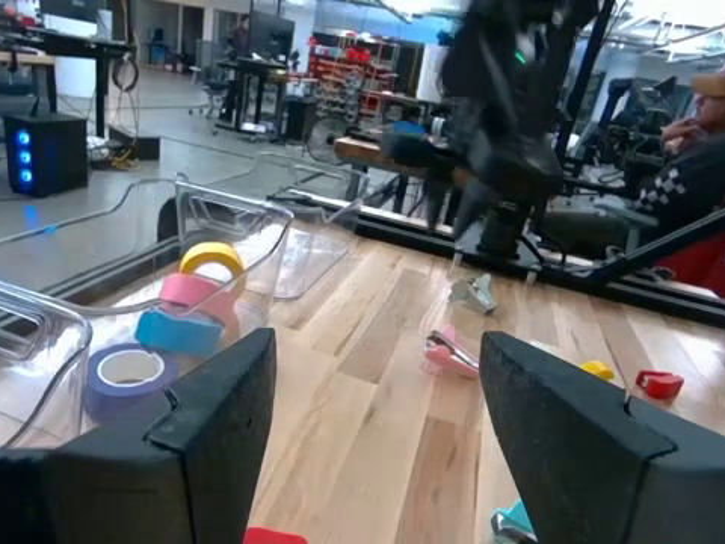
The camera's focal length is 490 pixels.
What's the end-to-end length of the blue tape roll at [171, 333]? Report lengths in centimetres. Just the number.
=> 6.2
Planning a pinch grasp on the blue tape roll at [171, 333]: how wide is it? Report lengths in centimetres. Just the number.
=> 2.8
What distance separates the purple tape roll at [133, 370] from the camera? Report lengths in centimetres. Just the number.
=> 33.4
Given the pink stapler remover at [446, 355] and the blue tape roll at [171, 333], return the one farther from the camera.
=> pink stapler remover
